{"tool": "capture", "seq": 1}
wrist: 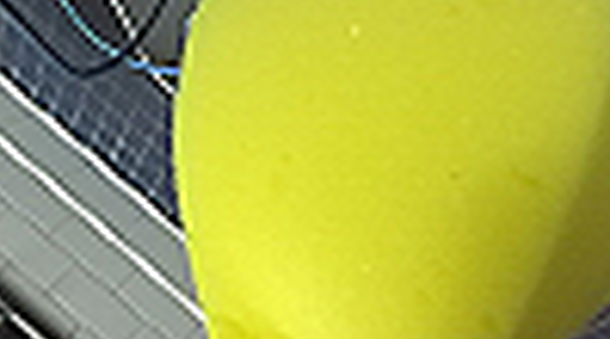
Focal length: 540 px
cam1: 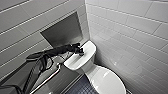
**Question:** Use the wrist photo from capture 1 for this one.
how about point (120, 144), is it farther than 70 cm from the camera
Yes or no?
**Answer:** Yes.

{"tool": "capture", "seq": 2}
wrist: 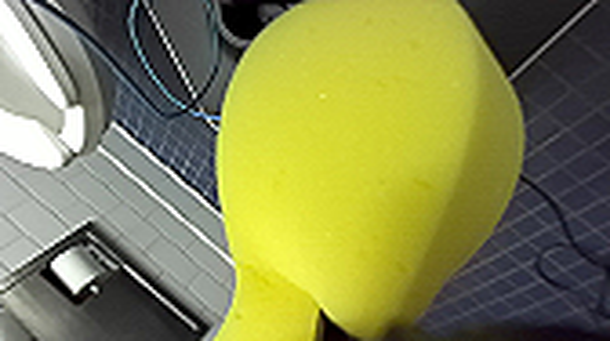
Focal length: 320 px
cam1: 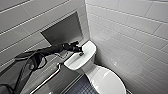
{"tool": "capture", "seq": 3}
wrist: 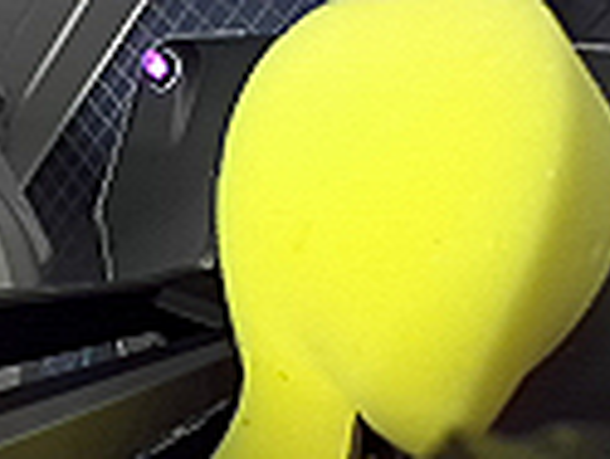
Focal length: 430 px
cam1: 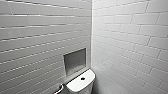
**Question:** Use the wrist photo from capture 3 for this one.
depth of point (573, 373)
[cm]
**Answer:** 34.1 cm.

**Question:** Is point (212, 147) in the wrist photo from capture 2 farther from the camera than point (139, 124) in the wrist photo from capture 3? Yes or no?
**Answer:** Yes.

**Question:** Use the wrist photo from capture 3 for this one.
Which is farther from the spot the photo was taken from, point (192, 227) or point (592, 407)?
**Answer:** Point (192, 227).

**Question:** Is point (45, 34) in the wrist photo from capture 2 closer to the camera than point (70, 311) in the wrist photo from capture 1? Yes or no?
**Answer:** Yes.

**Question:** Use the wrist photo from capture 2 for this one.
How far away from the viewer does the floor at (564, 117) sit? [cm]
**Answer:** 51.7 cm.

